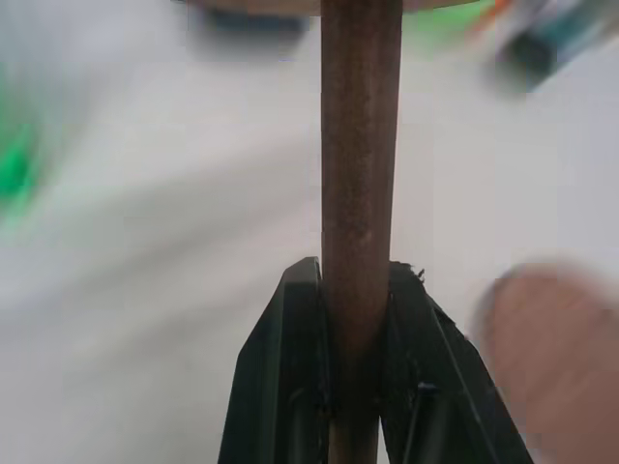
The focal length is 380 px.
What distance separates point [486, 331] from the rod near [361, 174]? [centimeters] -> 21.9
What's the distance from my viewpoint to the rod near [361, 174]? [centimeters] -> 6.8
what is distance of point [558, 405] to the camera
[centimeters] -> 23.6
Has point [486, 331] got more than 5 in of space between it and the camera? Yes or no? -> Yes
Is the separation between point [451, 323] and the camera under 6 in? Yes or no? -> Yes
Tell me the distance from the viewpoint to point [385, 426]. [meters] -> 0.073
